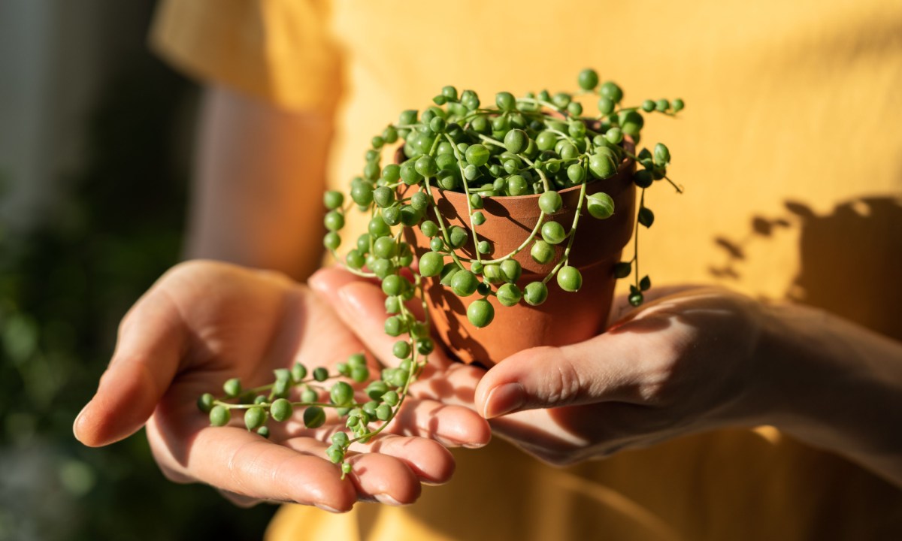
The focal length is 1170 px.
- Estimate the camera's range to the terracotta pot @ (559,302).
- around 44.2 centimetres
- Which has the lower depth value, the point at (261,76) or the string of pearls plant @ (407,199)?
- the string of pearls plant @ (407,199)
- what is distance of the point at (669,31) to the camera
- around 53.4 centimetres
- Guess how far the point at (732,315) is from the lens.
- around 46.4 centimetres
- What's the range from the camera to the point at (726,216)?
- around 53.8 centimetres
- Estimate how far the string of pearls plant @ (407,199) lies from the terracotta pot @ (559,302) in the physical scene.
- around 6.9 centimetres
